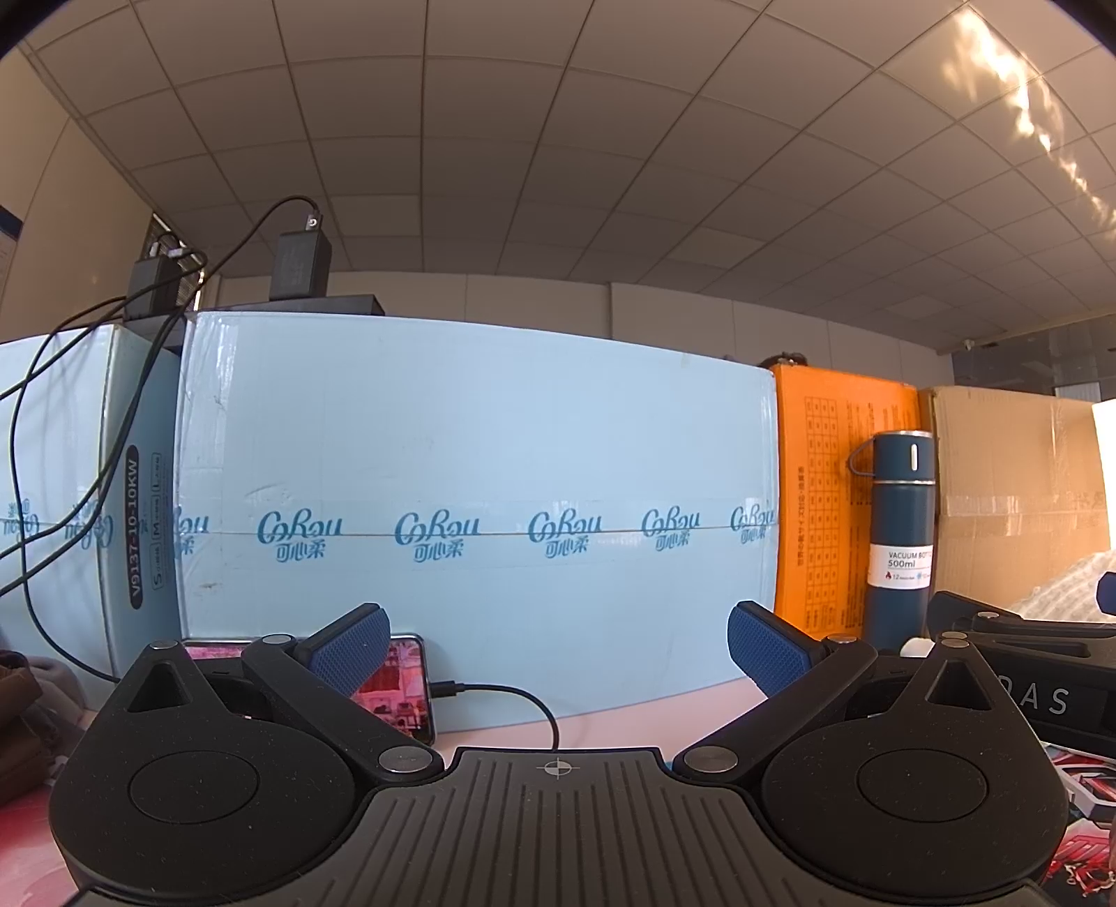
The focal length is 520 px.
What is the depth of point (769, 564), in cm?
43.2
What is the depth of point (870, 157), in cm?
199.9
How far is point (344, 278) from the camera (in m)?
3.821
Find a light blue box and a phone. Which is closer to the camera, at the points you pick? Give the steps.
Light blue box: pixel (475, 489), depth ~ 32.9 cm
Phone: pixel (402, 688), depth ~ 29.1 cm
Compare the depths: 29.1 < 32.9
Answer: phone
